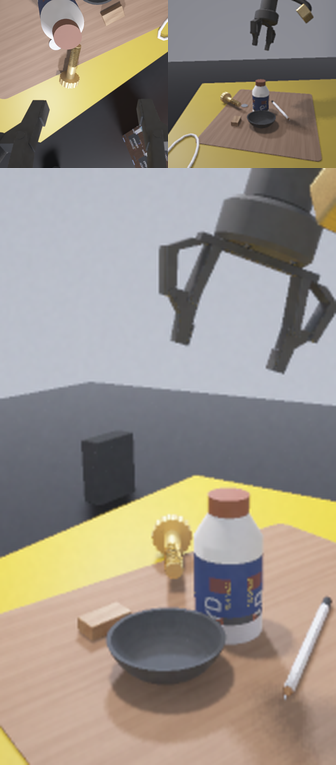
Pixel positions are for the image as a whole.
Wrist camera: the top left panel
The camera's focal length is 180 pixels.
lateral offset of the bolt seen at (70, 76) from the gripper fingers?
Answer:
59 mm to the left
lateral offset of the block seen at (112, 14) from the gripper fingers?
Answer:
21 mm to the right
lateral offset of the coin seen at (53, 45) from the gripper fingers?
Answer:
81 mm to the left
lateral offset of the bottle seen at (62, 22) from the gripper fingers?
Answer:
36 mm to the left
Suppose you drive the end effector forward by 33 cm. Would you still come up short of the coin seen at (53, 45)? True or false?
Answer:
false
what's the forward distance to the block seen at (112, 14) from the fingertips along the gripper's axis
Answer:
207 mm
